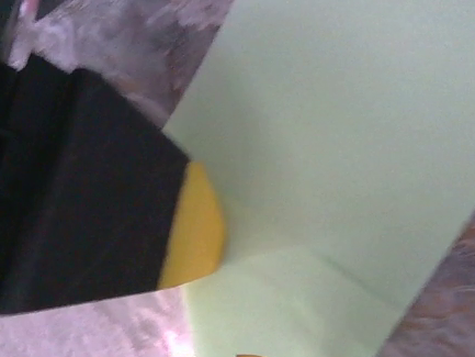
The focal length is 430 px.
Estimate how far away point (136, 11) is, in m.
0.17
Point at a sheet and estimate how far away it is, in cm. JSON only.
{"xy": [371, 118], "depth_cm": 12.6}
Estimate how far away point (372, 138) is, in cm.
12.6
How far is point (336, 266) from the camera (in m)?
0.13
